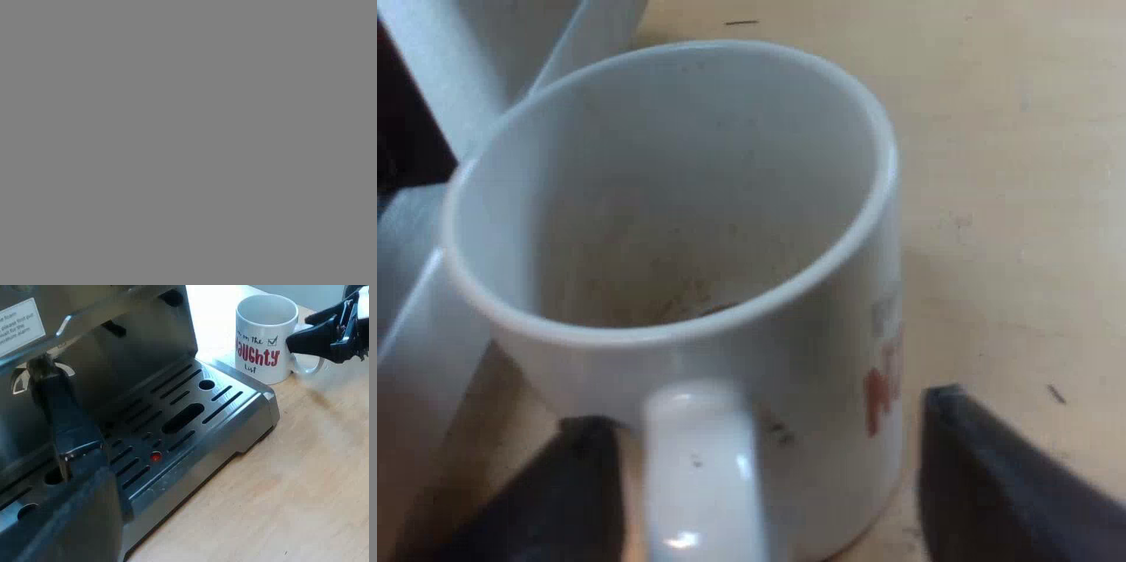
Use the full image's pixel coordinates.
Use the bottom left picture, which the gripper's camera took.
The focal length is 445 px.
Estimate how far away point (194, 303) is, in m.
0.761
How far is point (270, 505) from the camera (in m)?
0.454
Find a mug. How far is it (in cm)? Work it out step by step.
Location: (266, 337)
Edge pixels: (263, 295), (283, 380)
Span in pixels = sqrt((283 - 263)**2 + (380 - 295)**2) = 87 px
Physical span ~ 11.7 cm
Distance from the camera = focal length * physical span / span in pixels = 445 * 11.7 / 87 = 59.8 cm
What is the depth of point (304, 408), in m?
0.566
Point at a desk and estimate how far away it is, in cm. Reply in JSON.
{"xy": [346, 451], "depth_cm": 51.2}
